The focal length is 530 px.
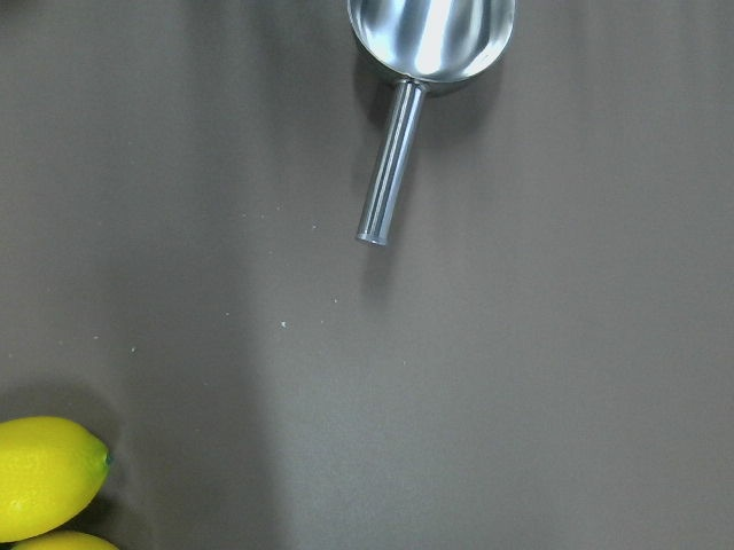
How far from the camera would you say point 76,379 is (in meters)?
0.34

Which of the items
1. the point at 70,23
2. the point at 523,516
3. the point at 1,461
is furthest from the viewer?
the point at 523,516

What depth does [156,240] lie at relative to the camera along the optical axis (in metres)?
0.34

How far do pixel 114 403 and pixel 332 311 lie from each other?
153 mm

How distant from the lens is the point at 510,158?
1.143ft

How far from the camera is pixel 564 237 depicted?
0.35m

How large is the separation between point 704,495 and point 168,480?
1.205ft

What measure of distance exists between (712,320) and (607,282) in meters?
0.08

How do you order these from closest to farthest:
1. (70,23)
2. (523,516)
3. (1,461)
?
(1,461) < (70,23) < (523,516)

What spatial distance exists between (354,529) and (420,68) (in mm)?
302

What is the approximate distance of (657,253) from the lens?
0.36 meters

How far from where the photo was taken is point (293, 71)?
0.34m

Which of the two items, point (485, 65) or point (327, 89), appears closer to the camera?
point (485, 65)

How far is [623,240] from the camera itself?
35.5 cm

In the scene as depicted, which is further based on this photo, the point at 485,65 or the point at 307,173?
the point at 307,173

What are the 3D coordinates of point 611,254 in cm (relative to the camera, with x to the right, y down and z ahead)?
(16.3, -1.2, 35.6)

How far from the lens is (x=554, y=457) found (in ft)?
1.19

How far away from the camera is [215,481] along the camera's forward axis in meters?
0.35

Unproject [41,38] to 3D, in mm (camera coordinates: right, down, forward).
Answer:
(-204, -147, 329)

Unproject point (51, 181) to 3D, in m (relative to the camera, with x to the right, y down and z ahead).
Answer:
(-0.200, -0.058, 0.334)

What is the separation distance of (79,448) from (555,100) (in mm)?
363

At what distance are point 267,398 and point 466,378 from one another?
0.13 meters
